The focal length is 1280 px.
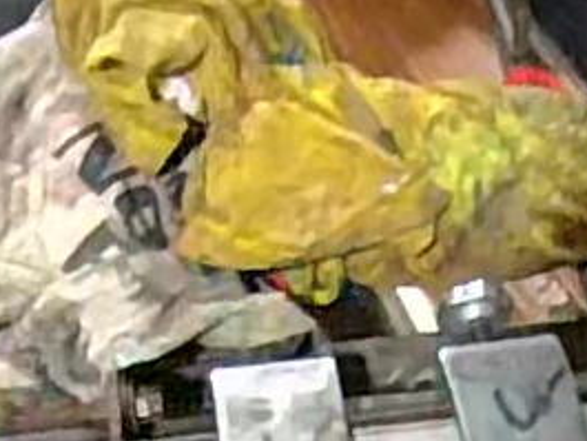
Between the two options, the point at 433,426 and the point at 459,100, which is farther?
the point at 459,100

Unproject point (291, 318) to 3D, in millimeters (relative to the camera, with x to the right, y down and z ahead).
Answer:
(-1, 44, 573)

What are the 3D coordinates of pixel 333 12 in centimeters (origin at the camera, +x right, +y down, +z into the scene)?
(3.4, -17.3, 107.2)

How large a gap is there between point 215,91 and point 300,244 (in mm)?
88

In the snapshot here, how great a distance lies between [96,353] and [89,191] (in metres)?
0.077

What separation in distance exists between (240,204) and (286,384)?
0.098 metres

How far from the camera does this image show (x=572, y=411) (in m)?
0.519

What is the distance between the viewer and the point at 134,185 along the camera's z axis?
596 mm

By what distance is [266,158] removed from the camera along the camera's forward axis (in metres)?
0.592

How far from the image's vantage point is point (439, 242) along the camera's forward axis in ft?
2.036

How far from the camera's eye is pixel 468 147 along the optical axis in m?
0.625

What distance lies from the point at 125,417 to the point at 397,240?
0.152 metres

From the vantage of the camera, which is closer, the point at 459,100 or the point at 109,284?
the point at 109,284

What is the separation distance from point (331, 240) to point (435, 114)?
9.9 cm

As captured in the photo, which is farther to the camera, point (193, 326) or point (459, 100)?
point (459, 100)

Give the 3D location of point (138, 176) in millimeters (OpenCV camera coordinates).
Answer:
(-71, -20, 596)

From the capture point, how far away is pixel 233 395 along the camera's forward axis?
0.529 m

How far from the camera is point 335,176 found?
594 millimetres

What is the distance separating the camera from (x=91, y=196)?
0.589 meters

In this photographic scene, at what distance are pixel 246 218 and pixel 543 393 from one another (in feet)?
0.524

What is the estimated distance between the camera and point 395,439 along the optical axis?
0.534 m
